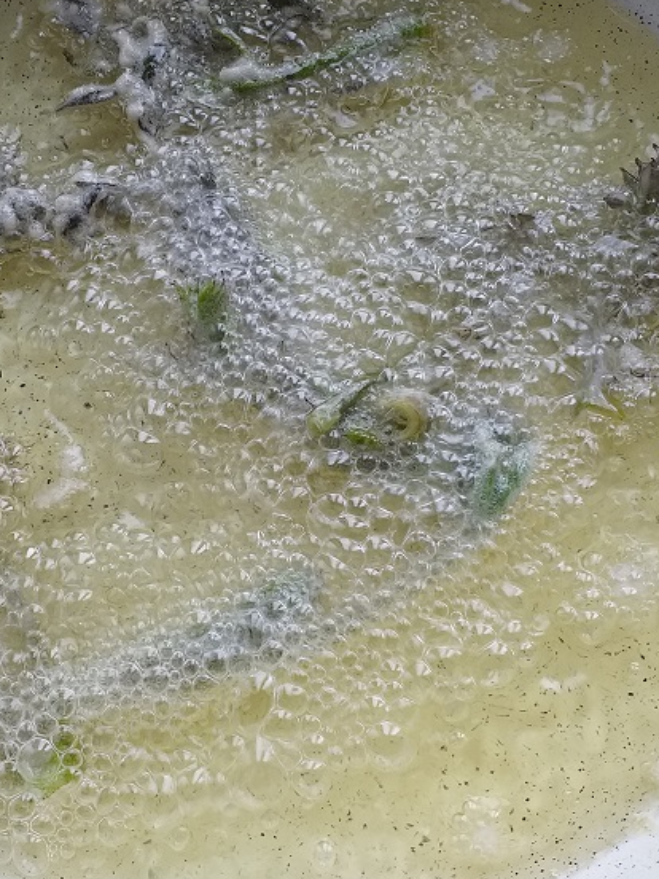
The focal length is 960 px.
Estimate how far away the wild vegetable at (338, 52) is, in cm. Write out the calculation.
Edges: (223, 82), (427, 25)
True span ≈ 5.8 cm
Apparent span = √((427 - 223)² + (82 - 25)²) = 212 px
Depth = focal length × true span / apparent span = 960 × 5.8 / 212 = 26.3 cm
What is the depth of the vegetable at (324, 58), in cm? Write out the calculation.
Edges: (223, 82), (427, 25)
True span ≈ 5.8 cm
Apparent span = √((427 - 223)² + (82 - 25)²) = 212 px
Depth = focal length × true span / apparent span = 960 × 5.8 / 212 = 26.3 cm
